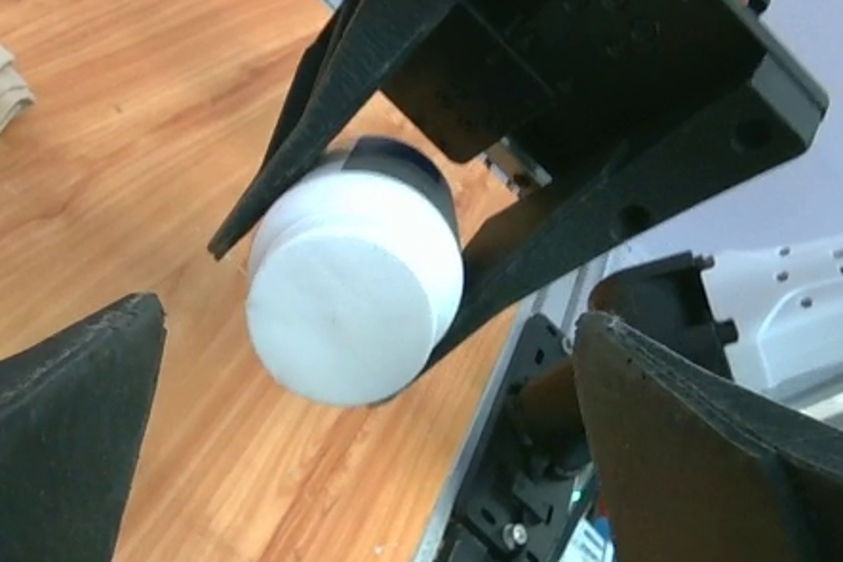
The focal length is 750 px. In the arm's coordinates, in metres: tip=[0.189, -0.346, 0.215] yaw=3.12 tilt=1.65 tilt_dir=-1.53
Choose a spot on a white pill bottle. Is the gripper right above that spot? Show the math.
White pill bottle: at (354, 265)
Spot straight below the gripper: (365, 322)
Offset right in the picture ≈ -0.008 m
Offset up in the picture ≈ 0.005 m
Picture right, in the arm's axes = (cos(yaw), sin(yaw)) = (cos(3.12), sin(3.12)) = (-1.000, 0.022)
Picture up, in the arm's axes = (-sin(yaw), cos(yaw)) = (-0.022, -1.000)
Move = offset right × picture right + offset up × picture up = -0.008 × (-1.000, 0.022) + 0.005 × (-0.022, -1.000) = (0.008, -0.005) m
Target = tip + move = (0.189, -0.346) + (0.008, -0.005) = (0.197, -0.351) m
Length of the move = √(0.008² + (-0.005)²) = 0.009 m
Lined up (within 0.02 m)? 0.009 < 0.02, so yes
